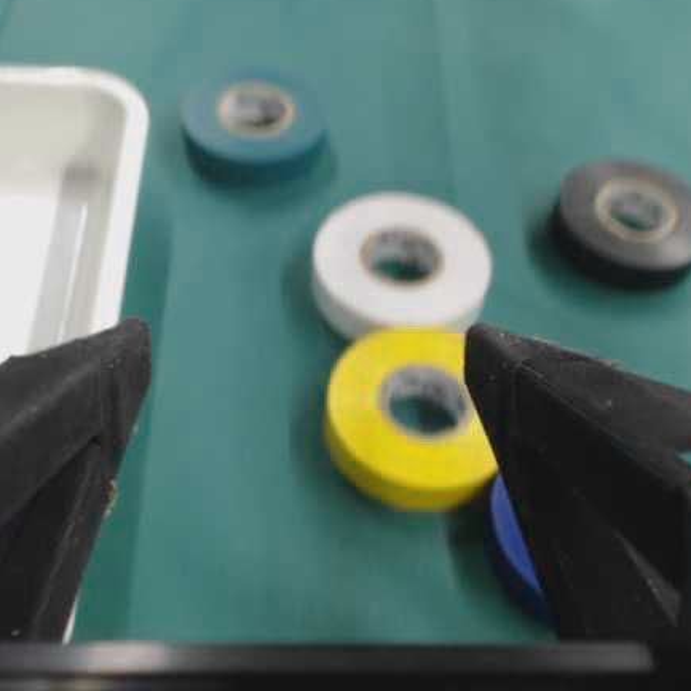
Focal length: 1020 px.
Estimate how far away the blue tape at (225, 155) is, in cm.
48.4
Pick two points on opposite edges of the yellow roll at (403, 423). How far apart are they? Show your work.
Actual size ~ 7.3 cm
Opposite edges: (379, 333), (426, 509)
Size in pixels = sqrt((426 - 379)**2 + (509 - 333)**2) = 182 px
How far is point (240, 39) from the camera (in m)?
0.559
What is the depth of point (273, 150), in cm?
47.1
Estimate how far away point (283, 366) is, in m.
0.415
